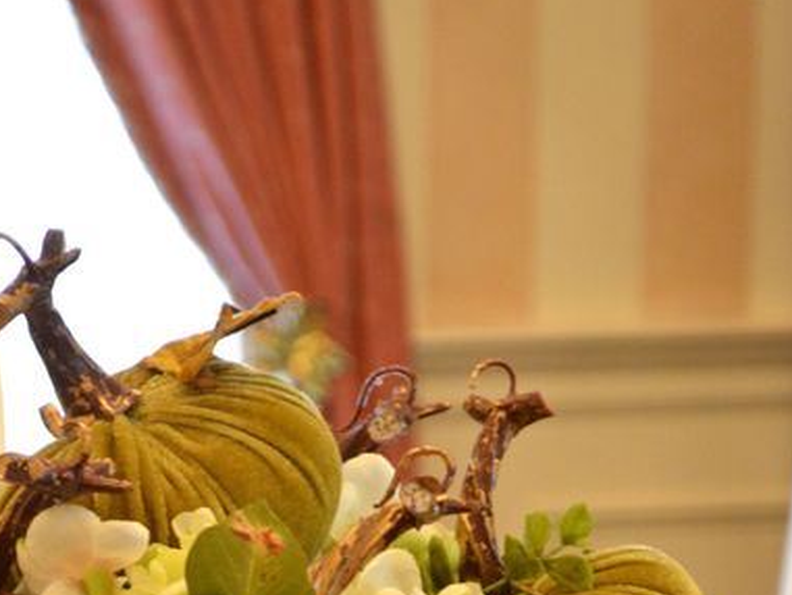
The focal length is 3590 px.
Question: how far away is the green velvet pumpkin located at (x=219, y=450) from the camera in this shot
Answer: 103.2 centimeters.

